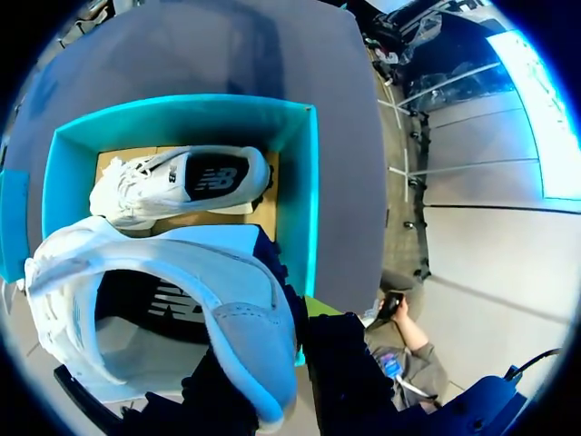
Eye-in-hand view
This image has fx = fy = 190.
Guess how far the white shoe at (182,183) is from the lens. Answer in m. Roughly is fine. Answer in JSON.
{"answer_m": 0.17}

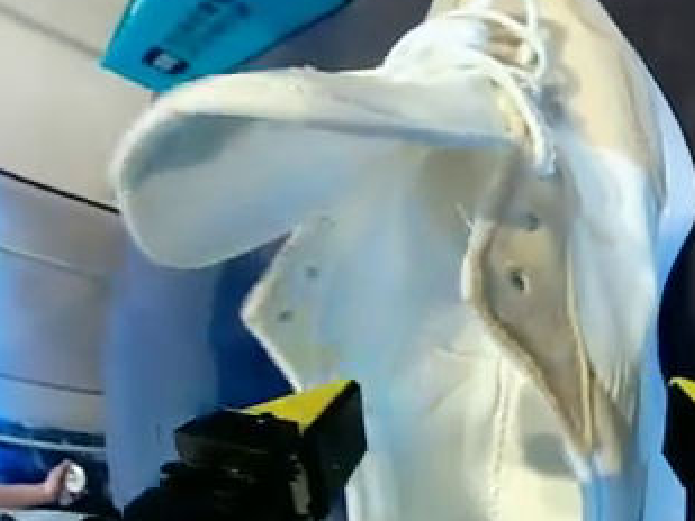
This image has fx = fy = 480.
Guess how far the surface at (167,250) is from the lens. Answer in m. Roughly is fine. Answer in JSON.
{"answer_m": 0.10}

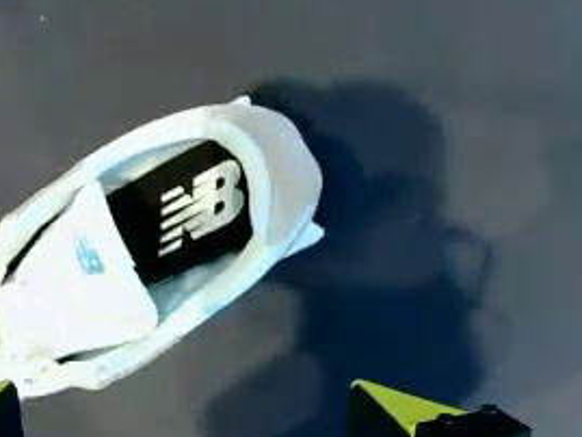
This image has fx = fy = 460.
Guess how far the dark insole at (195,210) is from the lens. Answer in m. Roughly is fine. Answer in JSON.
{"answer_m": 0.23}

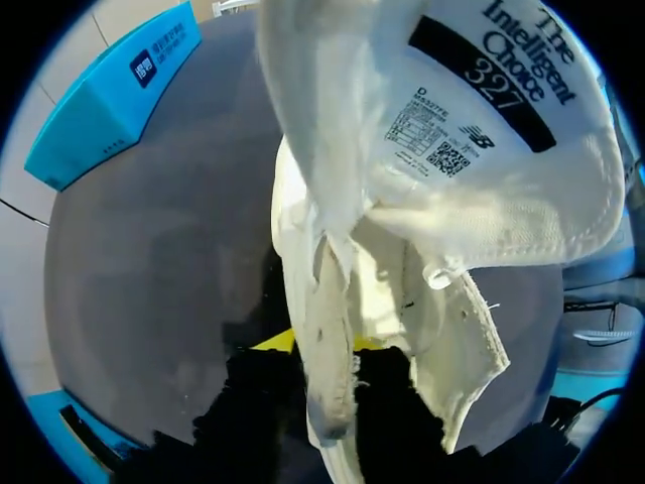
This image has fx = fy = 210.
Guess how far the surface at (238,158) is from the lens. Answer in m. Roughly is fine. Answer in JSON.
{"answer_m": 0.18}

